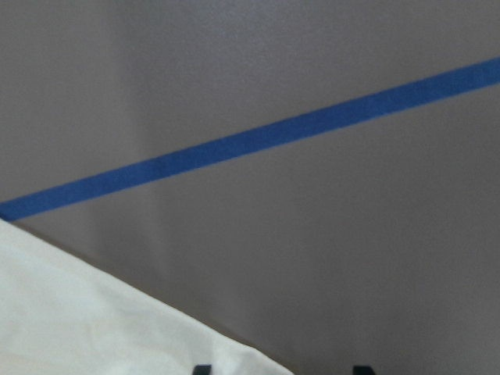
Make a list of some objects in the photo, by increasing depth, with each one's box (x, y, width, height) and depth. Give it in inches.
- blue tape strip: [0, 58, 500, 163], 5.7 in
- white cloth: [0, 220, 291, 155], 6.7 in

